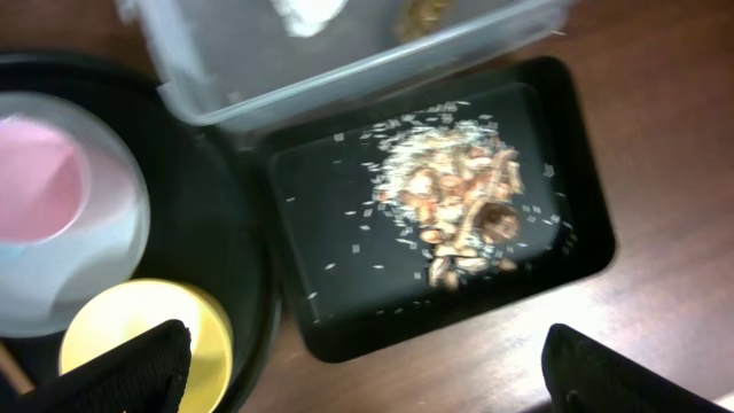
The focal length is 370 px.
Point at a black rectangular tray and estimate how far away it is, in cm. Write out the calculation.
Pixel: (362, 305)
Endpoints: (277, 257), (591, 152)
Span in pixels = √((591 − 277)² + (257 − 152)²) = 331 px
True span ≈ 27.5 cm
Distance from the camera = focal length × true span / span in pixels = 370 × 27.5 / 331 = 30.7 cm
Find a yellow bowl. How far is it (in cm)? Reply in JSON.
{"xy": [141, 303], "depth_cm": 27.2}
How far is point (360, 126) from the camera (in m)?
0.33
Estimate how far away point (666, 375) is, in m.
0.36
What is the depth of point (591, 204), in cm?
31.7
